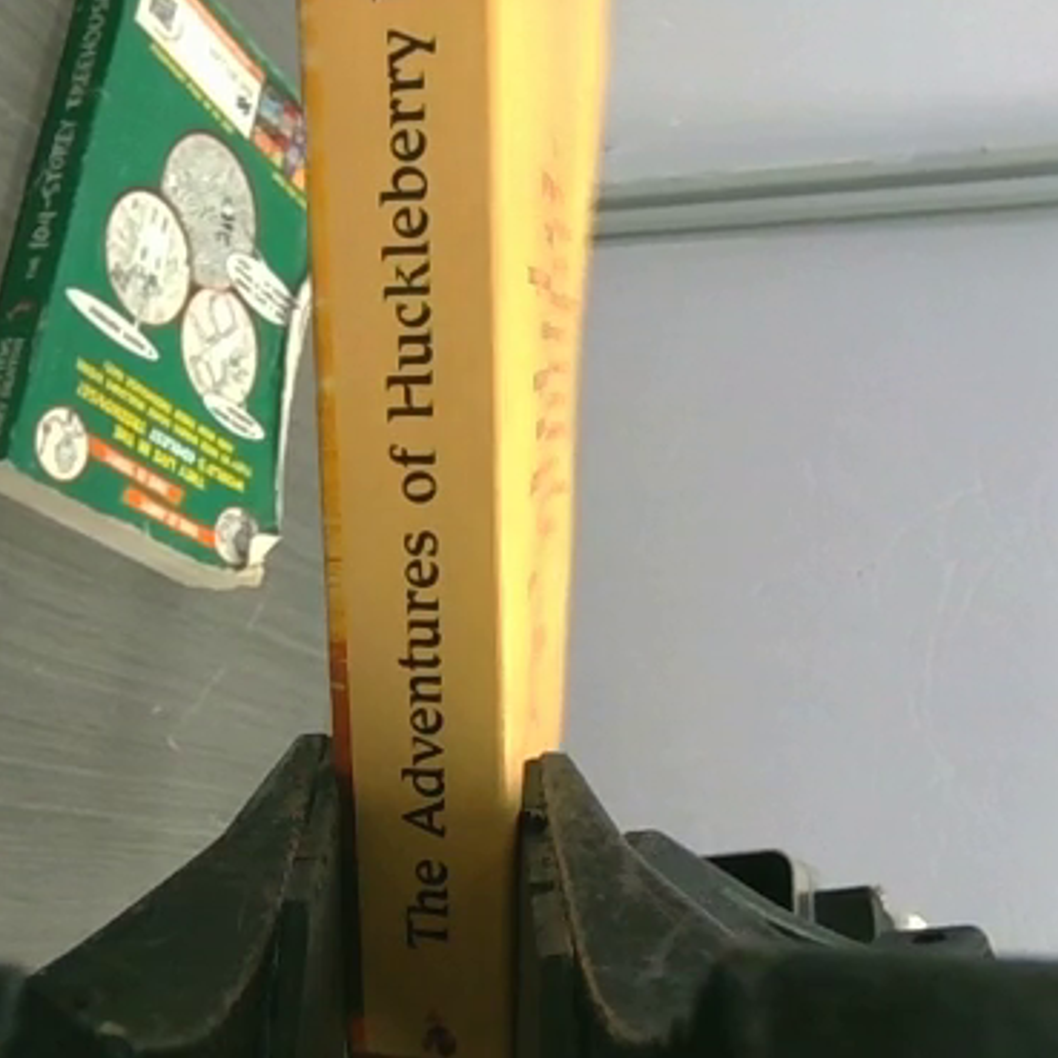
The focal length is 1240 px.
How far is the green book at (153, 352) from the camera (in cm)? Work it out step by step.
Real size ~ 19.9 cm
Edges: (106, 542), (235, 27)
Size in the image = sqrt((235 - 106)**2 + (542 - 27)**2) = 531 px
Distance = focal length * real size / size in the image = 1240 * 19.9 / 531 = 46.5 cm
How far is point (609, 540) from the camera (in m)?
0.76
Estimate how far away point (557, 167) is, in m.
0.13
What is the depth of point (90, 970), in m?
0.08
